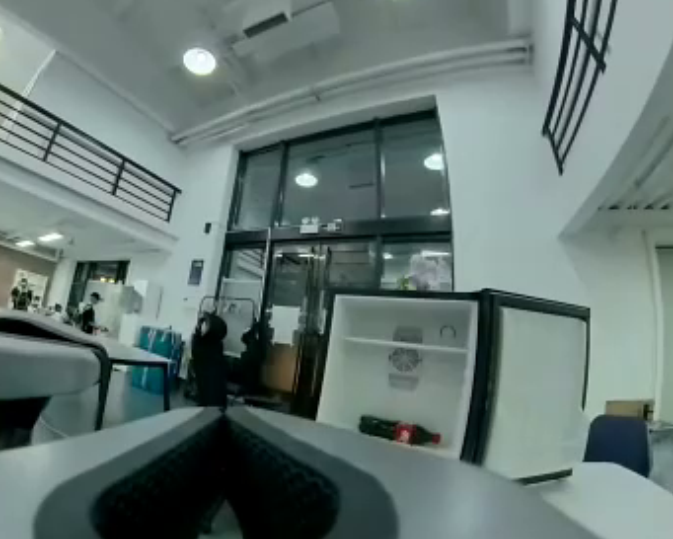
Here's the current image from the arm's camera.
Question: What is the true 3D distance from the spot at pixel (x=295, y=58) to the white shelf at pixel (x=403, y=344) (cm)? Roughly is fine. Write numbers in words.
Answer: five hundred centimetres

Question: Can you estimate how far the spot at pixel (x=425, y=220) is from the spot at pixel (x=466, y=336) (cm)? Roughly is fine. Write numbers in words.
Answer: three hundred forty-five centimetres

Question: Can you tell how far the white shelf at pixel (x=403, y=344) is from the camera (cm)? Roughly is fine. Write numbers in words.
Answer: one hundred centimetres

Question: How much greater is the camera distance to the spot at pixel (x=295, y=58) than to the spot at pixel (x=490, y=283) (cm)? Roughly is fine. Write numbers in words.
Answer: eighty-five centimetres

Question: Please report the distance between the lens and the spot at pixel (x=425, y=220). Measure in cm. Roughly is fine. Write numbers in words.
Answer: four hundred eighteen centimetres

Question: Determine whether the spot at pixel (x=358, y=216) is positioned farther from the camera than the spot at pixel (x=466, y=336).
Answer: yes

